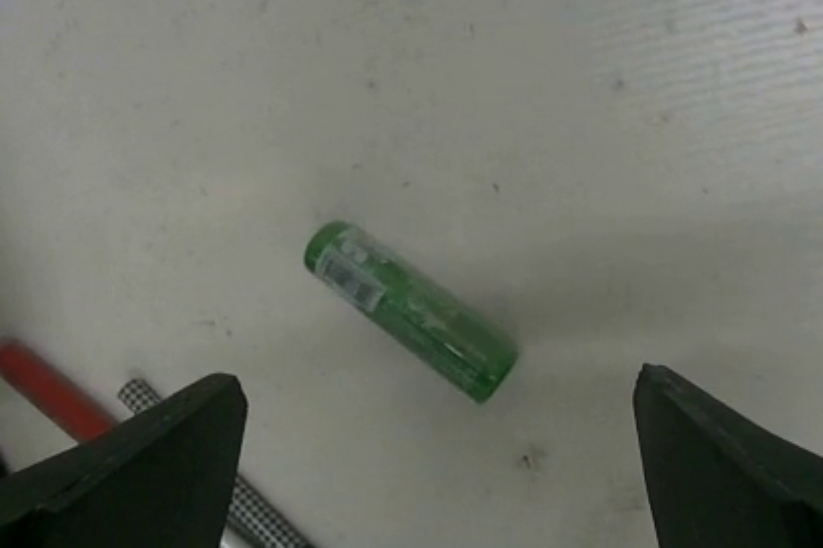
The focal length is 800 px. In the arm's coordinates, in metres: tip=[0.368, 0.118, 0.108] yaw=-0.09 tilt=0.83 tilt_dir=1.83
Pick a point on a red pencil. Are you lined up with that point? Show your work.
Red pencil: pixel (45, 388)
Spot straight below the gripper: (549, 322)
Offset right in the picture ≈ -0.183 m
Offset up in the picture ≈ -0.032 m
Picture right, in the arm's axes = (cos(yaw), sin(yaw)) = (cos(-0.09), sin(-0.09)) = (0.996, -0.090)
Picture up, in the arm's axes = (-sin(yaw), cos(yaw)) = (0.090, 0.996)
Move = offset right × picture right + offset up × picture up = -0.183 × (0.996, -0.090) + (-0.032) × (0.090, 0.996) = (-0.185, -0.015) m
Target = tip + move = (0.368, 0.118) + (-0.185, -0.015) = (0.183, 0.103) m
Length of the move = √((-0.185)² + (-0.015)²) = 0.186 m
Lined up (within 0.02 m)? 0.186 ≥ 0.02, so no
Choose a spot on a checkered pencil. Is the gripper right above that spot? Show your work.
Checkered pencil: pixel (265, 536)
Spot straight below the gripper: (549, 322)
Offset right in the picture ≈ -0.096 m
Offset up in the picture ≈ -0.076 m
Picture right, in the arm's axes = (cos(yaw), sin(yaw)) = (cos(-0.09), sin(-0.09)) = (0.996, -0.090)
Picture up, in the arm's axes = (-sin(yaw), cos(yaw)) = (0.090, 0.996)
Move = offset right × picture right + offset up × picture up = -0.096 × (0.996, -0.090) + (-0.076) × (0.090, 0.996) = (-0.102, -0.067) m
Target = tip + move = (0.368, 0.118) + (-0.102, -0.067) = (0.266, 0.051) m
Length of the move = √((-0.102)² + (-0.067)²) = 0.122 m
Lined up (within 0.02 m)? 0.122 ≥ 0.02, so no
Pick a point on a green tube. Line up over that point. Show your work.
Green tube: pixel (410, 312)
Spot straight below the gripper: (549, 322)
Offset right in the picture ≈ -0.038 m
Offset up in the picture ≈ 0.003 m
Picture right, in the arm's axes = (cos(yaw), sin(yaw)) = (cos(-0.09), sin(-0.09)) = (0.996, -0.090)
Picture up, in the arm's axes = (-sin(yaw), cos(yaw)) = (0.090, 0.996)
Move = offset right × picture right + offset up × picture up = -0.038 × (0.996, -0.090) + 0.003 × (0.090, 0.996) = (-0.038, 0.006) m
Target = tip + move = (0.368, 0.118) + (-0.038, 0.006) = (0.330, 0.124) m
Length of the move = √((-0.038)² + 0.006²) = 0.038 m
Lined up already (within 0.02 m)? 0.038 ≥ 0.02, so no
